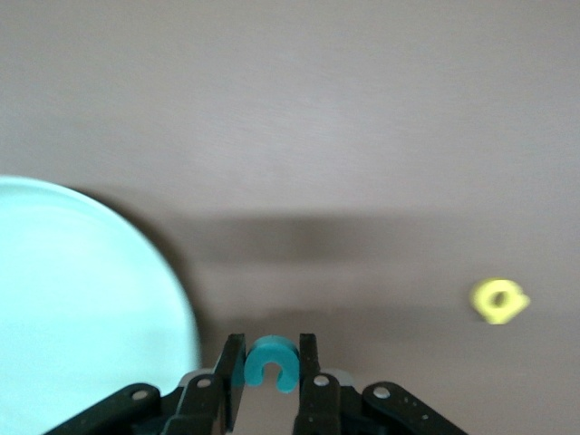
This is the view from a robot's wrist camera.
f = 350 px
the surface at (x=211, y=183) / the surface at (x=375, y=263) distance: 11.1 centimeters
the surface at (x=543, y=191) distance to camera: 21.0 centimeters
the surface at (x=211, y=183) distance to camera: 21.1 centimeters
